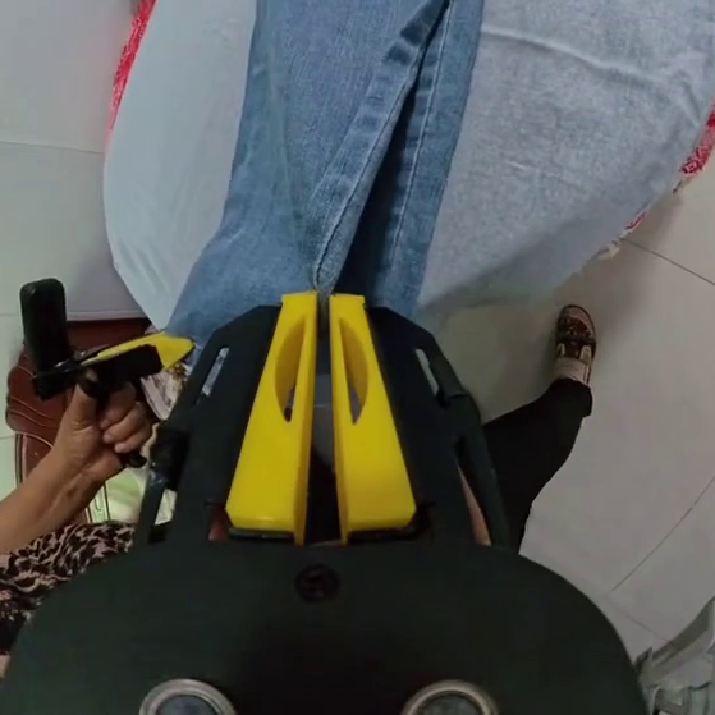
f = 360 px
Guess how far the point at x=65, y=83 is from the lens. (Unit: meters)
0.752
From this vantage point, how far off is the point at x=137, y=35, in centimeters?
67.3
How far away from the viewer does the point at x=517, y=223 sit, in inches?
8.6
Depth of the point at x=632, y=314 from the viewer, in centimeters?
92.5
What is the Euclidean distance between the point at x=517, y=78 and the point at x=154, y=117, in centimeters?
68.4
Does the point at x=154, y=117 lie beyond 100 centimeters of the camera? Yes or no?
No
